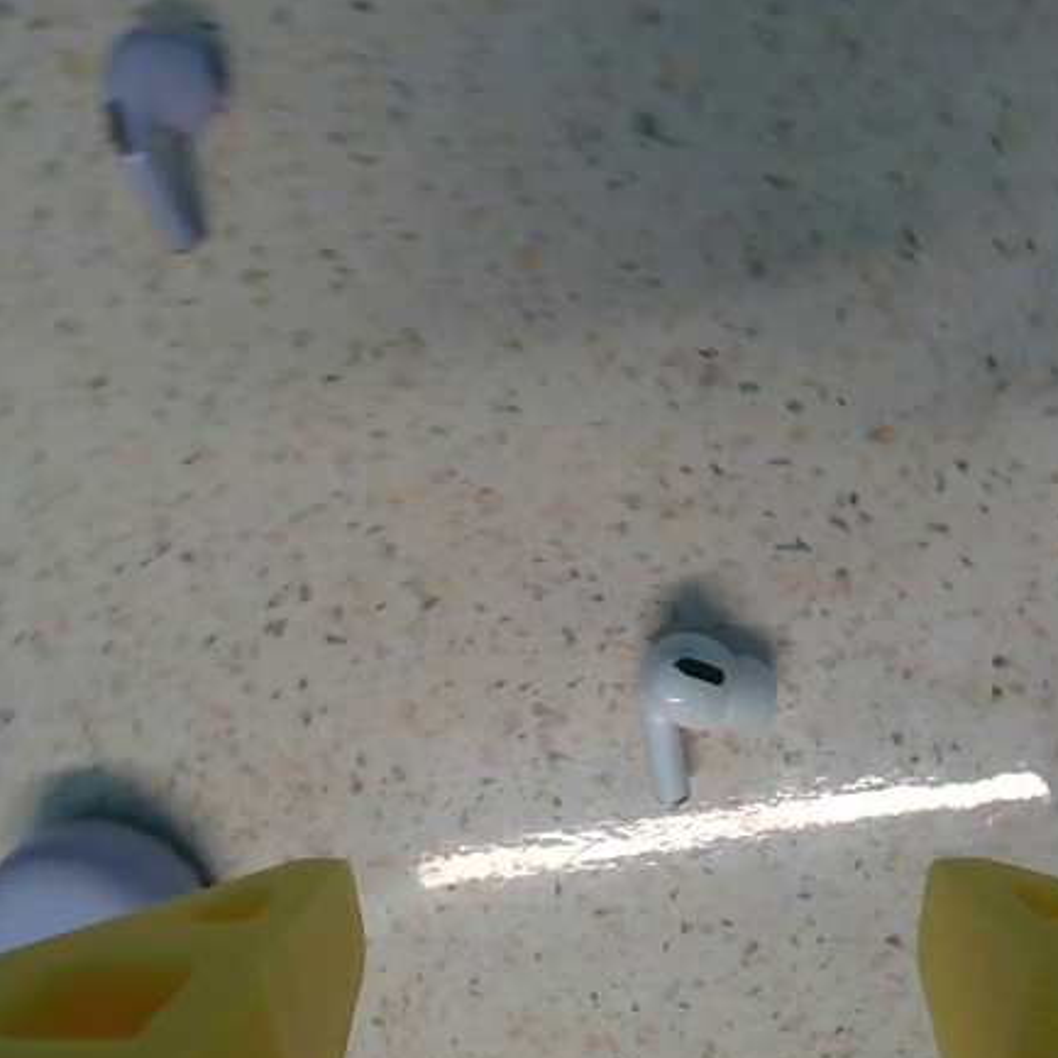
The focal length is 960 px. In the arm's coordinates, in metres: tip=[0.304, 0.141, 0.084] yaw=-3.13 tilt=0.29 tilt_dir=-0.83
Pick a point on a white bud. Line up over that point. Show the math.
White bud: at (700, 697)
Where the gripper would land: (712, 680)
Error right in the image ≈ -0.002 m
Error up in the image ≈ -0.002 m
Image right, in the arm's axes = (cos(yaw), sin(yaw)) = (cos(-3.13), sin(-3.13)) = (-1.000, -0.012)
Image up, in the arm's axes = (-sin(yaw), cos(yaw)) = (0.012, -1.000)
Move = error right × image right + error up × image up = -0.002 × (-1.000, -0.012) + (-0.002) × (0.012, -1.000) = (0.002, 0.002) m
New position = tip + move = (0.304, 0.141) + (0.002, 0.002) = (0.306, 0.143) m
Length of the move = √(0.002² + 0.002²) = 0.003 m
Lined up before moving (within 0.02 m)? 0.003 < 0.02, so yes
